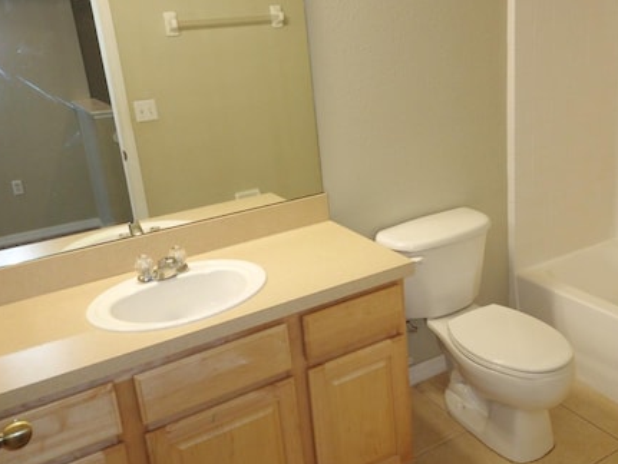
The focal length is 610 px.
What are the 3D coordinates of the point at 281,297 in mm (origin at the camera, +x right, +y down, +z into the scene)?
(-68, 167, 1608)

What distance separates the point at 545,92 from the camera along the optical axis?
2522 mm

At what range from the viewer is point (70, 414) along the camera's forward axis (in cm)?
140

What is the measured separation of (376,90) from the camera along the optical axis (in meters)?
2.19

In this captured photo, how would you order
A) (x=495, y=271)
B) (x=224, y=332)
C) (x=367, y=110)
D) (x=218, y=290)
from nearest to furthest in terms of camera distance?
(x=224, y=332)
(x=218, y=290)
(x=367, y=110)
(x=495, y=271)

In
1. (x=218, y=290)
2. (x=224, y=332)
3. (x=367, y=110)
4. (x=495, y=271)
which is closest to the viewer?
(x=224, y=332)

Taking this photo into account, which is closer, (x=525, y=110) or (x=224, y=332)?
(x=224, y=332)

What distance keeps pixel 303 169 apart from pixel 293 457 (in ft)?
3.03

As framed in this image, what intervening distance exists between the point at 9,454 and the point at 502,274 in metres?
2.04

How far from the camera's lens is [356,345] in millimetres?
1767

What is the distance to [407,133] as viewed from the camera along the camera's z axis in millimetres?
2295

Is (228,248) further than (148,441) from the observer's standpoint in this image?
Yes

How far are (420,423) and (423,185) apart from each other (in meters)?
0.93

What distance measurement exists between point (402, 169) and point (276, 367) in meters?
1.01

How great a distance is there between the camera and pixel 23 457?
1368mm

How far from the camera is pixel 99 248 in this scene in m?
1.84

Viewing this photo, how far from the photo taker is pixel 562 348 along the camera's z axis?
1986 millimetres

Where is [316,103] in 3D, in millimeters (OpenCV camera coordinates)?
(26, -442, 2098)

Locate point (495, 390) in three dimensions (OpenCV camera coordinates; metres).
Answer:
(0.62, 0.53, 2.03)

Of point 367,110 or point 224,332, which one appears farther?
point 367,110

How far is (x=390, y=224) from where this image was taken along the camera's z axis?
2364 mm

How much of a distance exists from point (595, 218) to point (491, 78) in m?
0.99

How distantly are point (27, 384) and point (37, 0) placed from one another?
0.97 m
